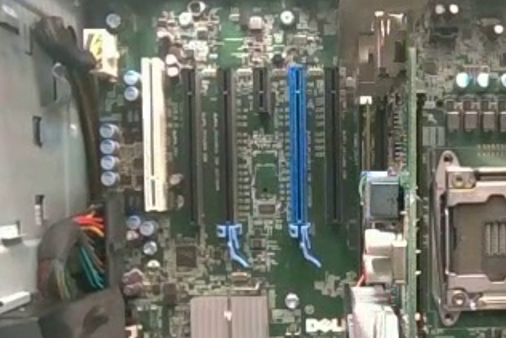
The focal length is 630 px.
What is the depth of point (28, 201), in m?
0.296
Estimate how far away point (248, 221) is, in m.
0.370
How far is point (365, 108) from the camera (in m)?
0.359
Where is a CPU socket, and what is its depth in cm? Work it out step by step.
Position in the image: (497, 215)
Edges: (493, 167), (497, 310)
Apparent span = √((497 - 493)² + (310 - 167)²) = 143 px
Real span ≈ 8.4 cm
Depth = focal length × real span / apparent span = 630 × 8.4 / 143 = 37.0 cm
